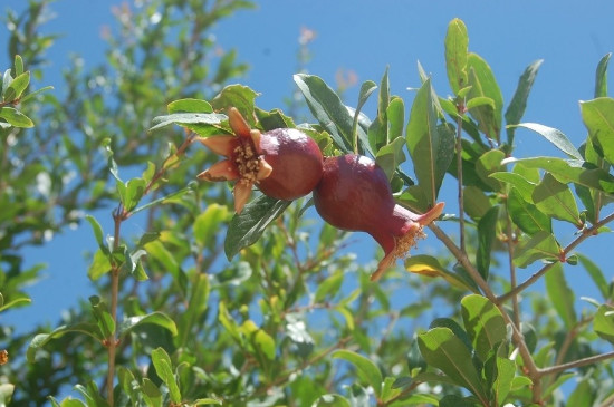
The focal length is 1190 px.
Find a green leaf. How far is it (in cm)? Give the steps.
Pixel: (428, 144)
Opposite edges: (423, 84), (433, 204)
Apparent size = sqrt((433 - 423)^2 + (204 - 84)^2) = 120 px
Physical size ≈ 5.2 cm
Depth = focal length * physical size / apparent size = 1190 * 5.2 / 120 = 51.6 cm
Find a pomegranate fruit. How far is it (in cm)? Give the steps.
Pixel: (368, 206)
Opposite edges: (323, 168), (414, 244)
Apparent size = sqrt((414 - 323)^2 + (244 - 168)^2) = 119 px
Physical size ≈ 4.7 cm
Depth = focal length * physical size / apparent size = 1190 * 4.7 / 119 = 47.0 cm
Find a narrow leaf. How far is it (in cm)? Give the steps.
Pixel: (520, 98)
Opposite edges: (508, 144), (538, 59)
Apparent size = sqrt((538 - 508)^2 + (144 - 59)^2) = 90 px
Physical size ≈ 4.5 cm
Depth = focal length * physical size / apparent size = 1190 * 4.5 / 90 = 59.5 cm
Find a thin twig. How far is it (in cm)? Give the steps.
Pixel: (460, 173)
Opposite edges: (459, 103), (462, 252)
Apparent size = sqrt((462 - 459)^2 + (252 - 103)^2) = 149 px
Physical size ≈ 7.0 cm
Depth = focal length * physical size / apparent size = 1190 * 7.0 / 149 = 55.9 cm
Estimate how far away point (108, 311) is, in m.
0.564
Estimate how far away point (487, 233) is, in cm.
55.8
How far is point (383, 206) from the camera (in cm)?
47.2
